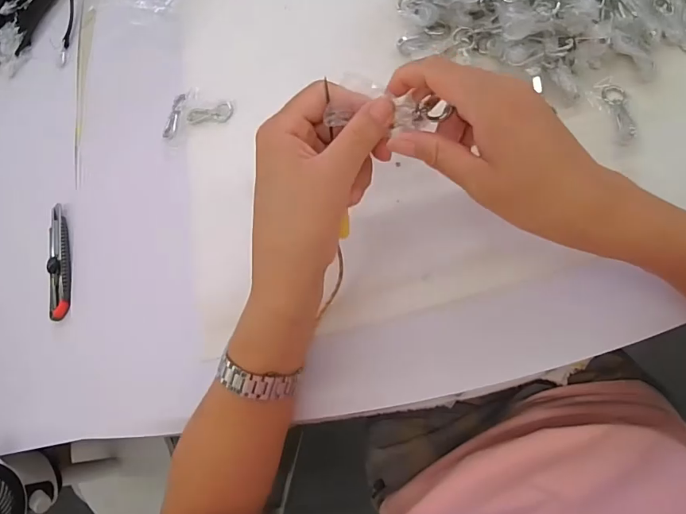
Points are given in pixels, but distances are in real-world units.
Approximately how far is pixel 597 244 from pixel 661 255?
0.052 m

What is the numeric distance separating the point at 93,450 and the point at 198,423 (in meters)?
0.648

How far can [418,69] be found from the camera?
28.3 centimetres

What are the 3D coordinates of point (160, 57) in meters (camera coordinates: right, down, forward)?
(-0.236, -0.253, 0.559)

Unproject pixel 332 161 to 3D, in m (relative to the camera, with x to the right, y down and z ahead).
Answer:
(-0.007, -0.061, 0.307)

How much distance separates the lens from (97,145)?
1.869 feet

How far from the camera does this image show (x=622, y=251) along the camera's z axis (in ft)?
0.872

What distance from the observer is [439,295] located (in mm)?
368

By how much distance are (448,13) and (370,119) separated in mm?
189

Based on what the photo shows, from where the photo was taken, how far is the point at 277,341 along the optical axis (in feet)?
1.090

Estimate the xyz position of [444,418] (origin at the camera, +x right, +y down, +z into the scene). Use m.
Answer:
(0.111, 0.180, 0.510)

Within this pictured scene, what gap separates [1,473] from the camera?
0.463 m

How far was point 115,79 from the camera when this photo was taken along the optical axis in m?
0.587

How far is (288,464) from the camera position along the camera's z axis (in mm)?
1139

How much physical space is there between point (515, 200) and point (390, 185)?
0.531 ft

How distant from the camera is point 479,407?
1.681 feet
